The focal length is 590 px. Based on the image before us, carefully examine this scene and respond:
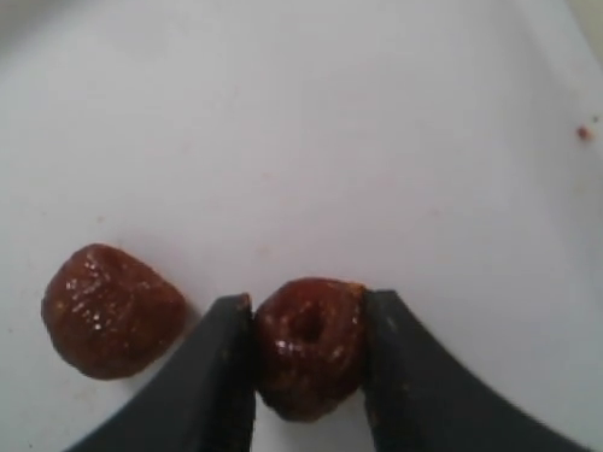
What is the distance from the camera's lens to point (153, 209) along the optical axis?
5.36 inches

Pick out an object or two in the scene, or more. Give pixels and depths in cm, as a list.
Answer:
- red crumb (583, 133): 11.2 cm
- date (309, 348): 11.1 cm

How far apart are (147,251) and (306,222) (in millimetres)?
39

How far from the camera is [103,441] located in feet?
0.24

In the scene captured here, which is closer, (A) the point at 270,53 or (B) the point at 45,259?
(A) the point at 270,53

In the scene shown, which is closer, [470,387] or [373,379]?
[470,387]

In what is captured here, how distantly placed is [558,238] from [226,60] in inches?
3.03

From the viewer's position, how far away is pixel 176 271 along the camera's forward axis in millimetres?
138

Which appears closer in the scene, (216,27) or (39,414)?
(216,27)

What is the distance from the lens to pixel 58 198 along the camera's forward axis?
14.1 centimetres

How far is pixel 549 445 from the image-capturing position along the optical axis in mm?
68

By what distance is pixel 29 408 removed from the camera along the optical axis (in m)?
0.15

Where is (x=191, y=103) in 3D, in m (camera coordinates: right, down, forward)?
(-0.024, -0.027, 0.129)

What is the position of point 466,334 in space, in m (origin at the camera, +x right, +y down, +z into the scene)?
(0.034, 0.022, 0.125)

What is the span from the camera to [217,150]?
13.0 cm

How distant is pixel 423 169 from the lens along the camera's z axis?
12.1cm
